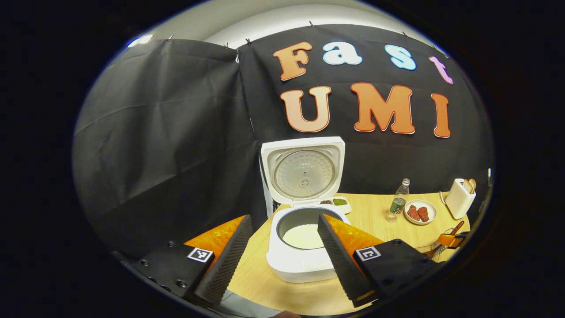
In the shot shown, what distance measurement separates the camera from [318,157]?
377 millimetres

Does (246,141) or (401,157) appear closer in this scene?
(401,157)

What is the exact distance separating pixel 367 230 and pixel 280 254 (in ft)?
1.27

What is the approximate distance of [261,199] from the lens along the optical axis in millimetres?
1170

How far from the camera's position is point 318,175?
0.41 metres

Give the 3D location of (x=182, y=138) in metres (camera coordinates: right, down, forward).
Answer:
(-0.475, -0.128, 0.539)

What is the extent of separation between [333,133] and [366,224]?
555 mm

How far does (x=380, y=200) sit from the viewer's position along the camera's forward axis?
1.968 feet

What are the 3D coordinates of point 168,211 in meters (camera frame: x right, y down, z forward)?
(-0.529, 0.258, 0.455)

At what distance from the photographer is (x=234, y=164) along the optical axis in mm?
885

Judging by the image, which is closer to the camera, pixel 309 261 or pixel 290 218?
pixel 309 261

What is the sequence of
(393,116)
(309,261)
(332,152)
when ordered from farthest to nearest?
(393,116)
(332,152)
(309,261)

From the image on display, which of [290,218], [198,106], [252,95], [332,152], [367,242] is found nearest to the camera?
[367,242]

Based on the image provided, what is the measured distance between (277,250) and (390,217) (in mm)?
485

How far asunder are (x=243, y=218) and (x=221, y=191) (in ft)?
2.42

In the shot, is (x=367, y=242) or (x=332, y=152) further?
(x=332, y=152)

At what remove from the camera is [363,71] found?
19.75 inches

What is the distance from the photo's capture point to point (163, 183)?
44.6cm

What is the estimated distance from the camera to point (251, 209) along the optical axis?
107.4 cm

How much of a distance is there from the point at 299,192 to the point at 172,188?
55.8 centimetres

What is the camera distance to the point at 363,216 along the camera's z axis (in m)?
0.52

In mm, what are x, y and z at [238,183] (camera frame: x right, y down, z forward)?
(-303, 165, 916)

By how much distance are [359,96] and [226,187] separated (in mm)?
968
